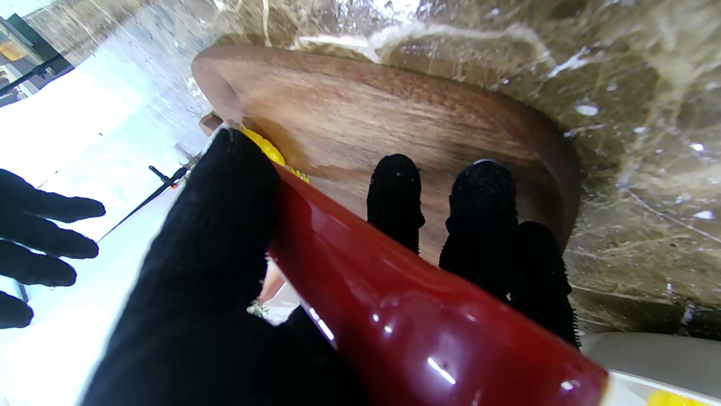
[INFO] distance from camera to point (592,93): 8.3 centimeters
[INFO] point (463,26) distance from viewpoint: 9.0 centimeters
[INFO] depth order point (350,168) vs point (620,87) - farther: point (350,168)
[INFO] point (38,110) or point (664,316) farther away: point (38,110)
